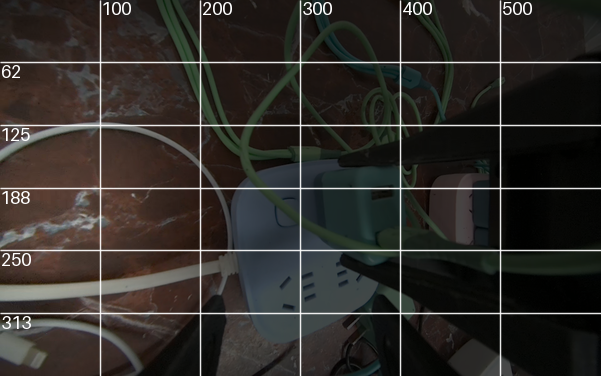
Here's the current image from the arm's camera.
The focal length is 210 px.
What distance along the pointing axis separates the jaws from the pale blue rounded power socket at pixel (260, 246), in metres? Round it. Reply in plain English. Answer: Counting only the direction the gripper points, the pale blue rounded power socket at pixel (260, 246) is ahead of the jaw tips by 0.03 m.
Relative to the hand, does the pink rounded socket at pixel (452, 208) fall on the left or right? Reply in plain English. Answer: The pink rounded socket at pixel (452, 208) is positioned to the gripper's right.
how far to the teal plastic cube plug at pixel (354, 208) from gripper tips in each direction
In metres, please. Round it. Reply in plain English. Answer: In the end effector's own frame, reaching the teal plastic cube plug at pixel (354, 208) takes a move of 0.02 m to the right, 0.04 m up and 0.02 m forward.
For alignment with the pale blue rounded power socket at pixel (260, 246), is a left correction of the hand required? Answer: yes
